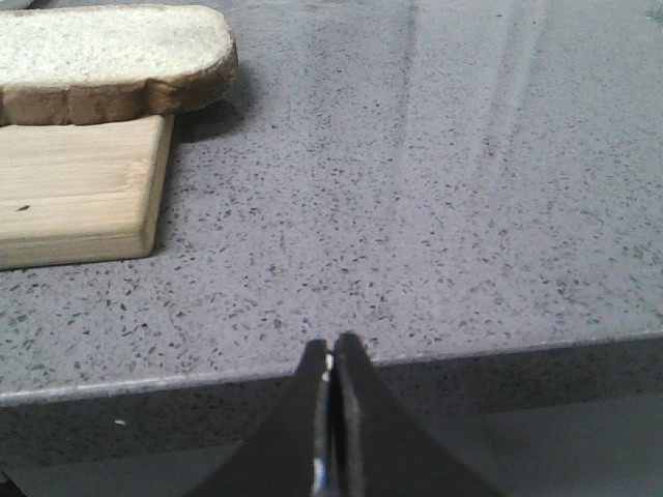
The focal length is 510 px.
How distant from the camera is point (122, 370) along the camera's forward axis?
0.150m

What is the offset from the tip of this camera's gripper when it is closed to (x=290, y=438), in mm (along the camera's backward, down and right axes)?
(42, -3, -8)

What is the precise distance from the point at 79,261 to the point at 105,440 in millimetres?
63

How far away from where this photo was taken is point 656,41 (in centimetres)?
36.2

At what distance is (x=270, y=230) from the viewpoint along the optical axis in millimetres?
200

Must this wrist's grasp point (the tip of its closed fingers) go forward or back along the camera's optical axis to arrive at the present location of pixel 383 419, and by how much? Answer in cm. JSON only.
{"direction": "back", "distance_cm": 3.8}

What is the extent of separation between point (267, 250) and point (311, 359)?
0.095 meters

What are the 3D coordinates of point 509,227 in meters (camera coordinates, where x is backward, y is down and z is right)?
(-0.203, -0.004, 0.072)

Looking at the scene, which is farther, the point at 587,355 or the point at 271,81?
the point at 271,81

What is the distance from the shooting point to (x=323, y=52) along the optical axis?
341 millimetres

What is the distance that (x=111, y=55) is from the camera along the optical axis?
9.52 inches

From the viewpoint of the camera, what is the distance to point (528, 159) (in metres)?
0.241

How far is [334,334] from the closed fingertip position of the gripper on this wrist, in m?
0.045

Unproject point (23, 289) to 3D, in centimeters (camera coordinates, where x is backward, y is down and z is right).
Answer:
(-17.4, 1.8, -10.3)

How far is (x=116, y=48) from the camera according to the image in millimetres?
248

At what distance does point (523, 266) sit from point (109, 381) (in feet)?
0.468

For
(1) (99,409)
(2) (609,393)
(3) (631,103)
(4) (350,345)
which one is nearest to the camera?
(4) (350,345)

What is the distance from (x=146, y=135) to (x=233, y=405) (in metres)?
0.125

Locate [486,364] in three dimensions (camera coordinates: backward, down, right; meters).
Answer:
(-0.160, 0.040, 0.049)

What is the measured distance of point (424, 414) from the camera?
16.8 centimetres

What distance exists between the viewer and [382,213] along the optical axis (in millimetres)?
209

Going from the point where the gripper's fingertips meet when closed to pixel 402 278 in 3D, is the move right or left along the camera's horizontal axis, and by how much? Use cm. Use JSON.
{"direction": "right", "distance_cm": 2.3}

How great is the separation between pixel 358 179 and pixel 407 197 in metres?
0.024

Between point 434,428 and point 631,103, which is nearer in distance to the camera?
point 434,428

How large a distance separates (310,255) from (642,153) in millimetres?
174

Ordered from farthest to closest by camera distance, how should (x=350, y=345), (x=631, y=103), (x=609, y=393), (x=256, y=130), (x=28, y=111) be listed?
(x=631, y=103) → (x=256, y=130) → (x=28, y=111) → (x=609, y=393) → (x=350, y=345)

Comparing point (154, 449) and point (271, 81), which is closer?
point (154, 449)
